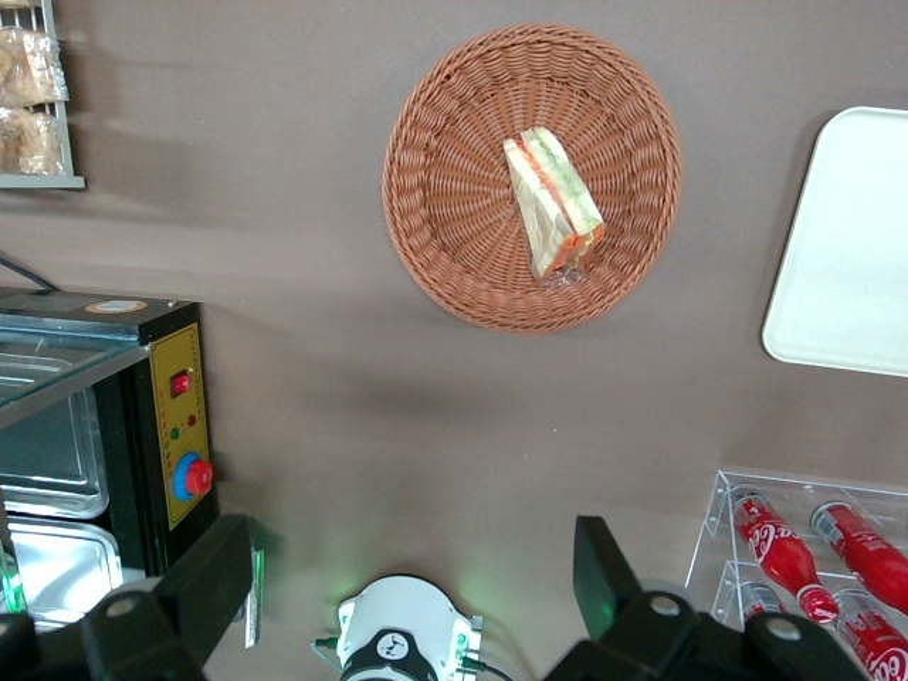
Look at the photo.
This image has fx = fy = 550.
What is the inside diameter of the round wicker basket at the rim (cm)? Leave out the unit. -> 28
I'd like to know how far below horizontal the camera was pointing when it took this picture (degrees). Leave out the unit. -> 74
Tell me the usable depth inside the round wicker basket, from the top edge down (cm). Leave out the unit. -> 5
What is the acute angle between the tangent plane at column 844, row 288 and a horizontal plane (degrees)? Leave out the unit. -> 1
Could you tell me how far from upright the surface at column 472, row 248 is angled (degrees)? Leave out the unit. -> 88
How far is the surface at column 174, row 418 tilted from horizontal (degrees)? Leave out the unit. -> 89
